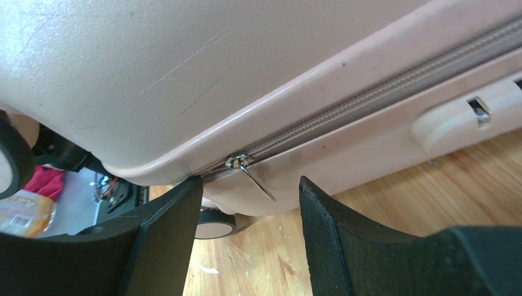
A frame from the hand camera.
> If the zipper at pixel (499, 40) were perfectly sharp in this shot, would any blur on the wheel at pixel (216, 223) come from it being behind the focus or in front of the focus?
Behind the focus
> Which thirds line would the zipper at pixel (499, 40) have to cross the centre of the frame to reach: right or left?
Left
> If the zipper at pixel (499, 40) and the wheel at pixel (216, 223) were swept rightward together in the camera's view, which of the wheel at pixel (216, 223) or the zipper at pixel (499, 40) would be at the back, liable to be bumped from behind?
The wheel
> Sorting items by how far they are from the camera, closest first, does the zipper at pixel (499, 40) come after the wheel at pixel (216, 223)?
No
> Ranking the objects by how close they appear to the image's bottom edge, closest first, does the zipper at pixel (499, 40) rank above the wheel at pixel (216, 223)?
No
